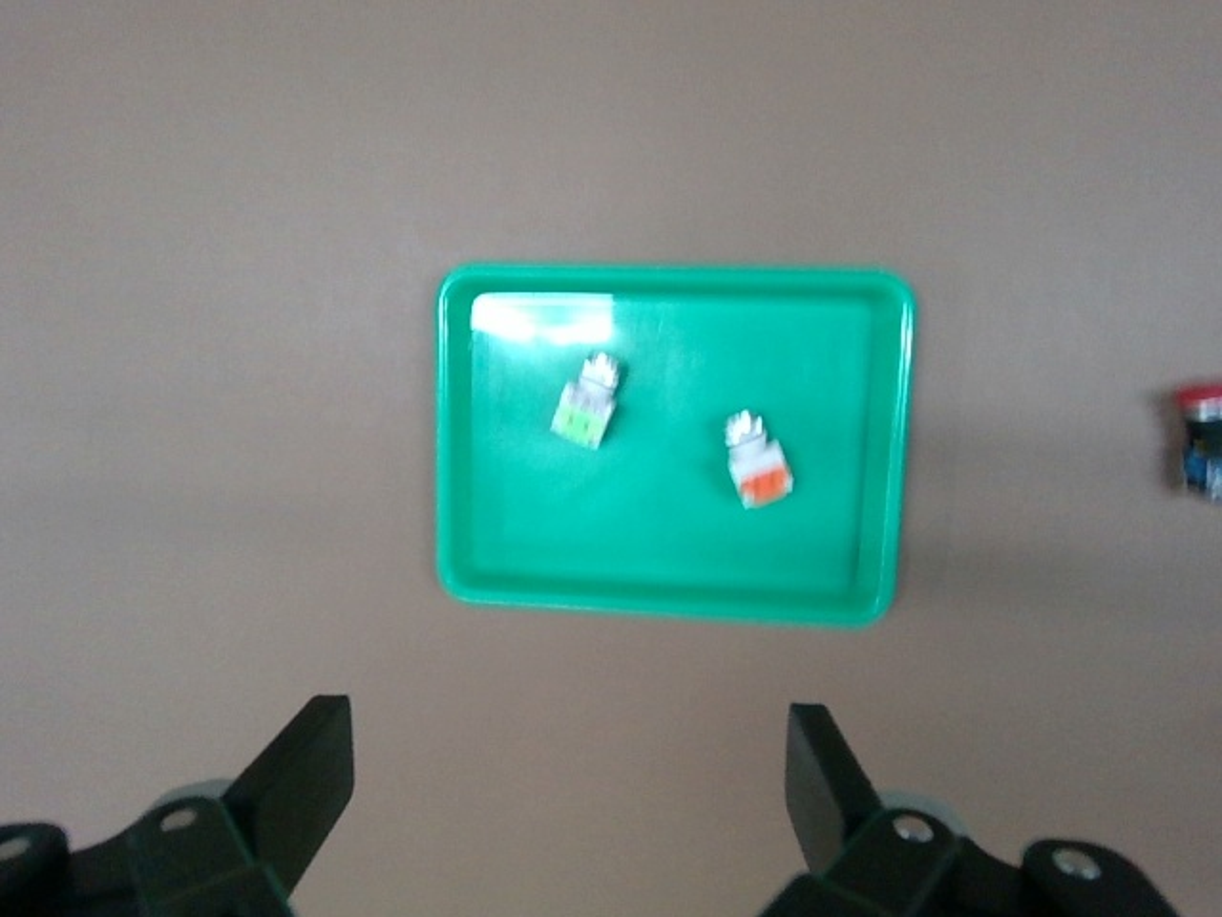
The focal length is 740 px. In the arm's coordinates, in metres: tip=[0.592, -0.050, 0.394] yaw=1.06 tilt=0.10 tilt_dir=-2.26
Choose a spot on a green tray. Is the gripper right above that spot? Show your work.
Green tray: at (634, 524)
Where the gripper would land: (654, 510)
Error right in the image ≈ -0.016 m
Error up in the image ≈ -0.011 m
Image right, in the arm's axes = (cos(yaw), sin(yaw)) = (cos(1.06), sin(1.06)) = (0.489, 0.872)
Image up, in the arm's axes = (-sin(yaw), cos(yaw)) = (-0.872, 0.489)
Move = error right · image right + error up · image up = -0.016 · (0.489, 0.872) + (-0.011) · (-0.872, 0.489) = (0.002, -0.019) m
Goal = tip + move = (0.592, -0.050) + (0.002, -0.019) = (0.594, -0.069) m
Length of the move = √(0.002² + (-0.019)²) = 0.019 m
Lined up (within 0.02 m)? 0.019 < 0.02, so yes
